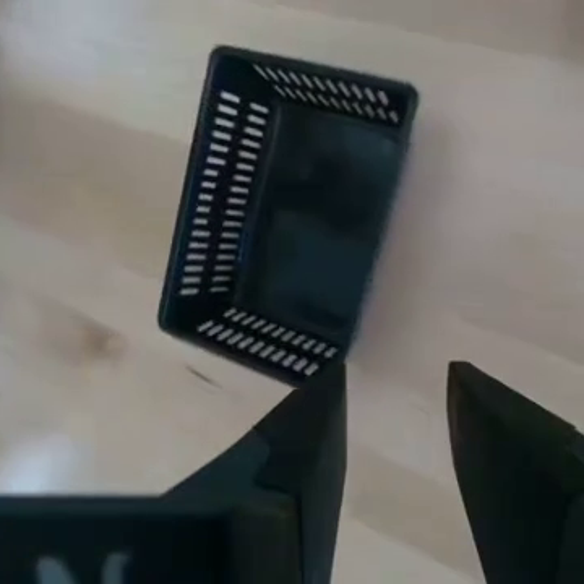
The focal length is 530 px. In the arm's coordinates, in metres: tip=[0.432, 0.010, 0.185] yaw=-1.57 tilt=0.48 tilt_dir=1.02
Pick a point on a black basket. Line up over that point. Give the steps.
Black basket: at (305, 122)
Where the gripper would land: (514, 288)
Offset right in the image ≈ -0.123 m
Offset up in the image ≈ 0.094 m
Image right, in the arm's axes = (cos(yaw), sin(yaw)) = (cos(-1.57), sin(-1.57)) = (0.001, -1.000)
Image up, in the arm's axes = (-sin(yaw), cos(yaw)) = (1.000, 0.001)
Move = offset right * image right + offset up * image up = -0.123 * (0.001, -1.000) + 0.094 * (1.000, 0.001) = (0.094, 0.123) m
New position = tip + move = (0.432, 0.010) + (0.094, 0.123) = (0.526, 0.133) m
Length of the move = sqrt(0.094^2 + 0.123^2) = 0.155 m
Lined up already (within 0.02 m)? 0.155 >= 0.02, so no
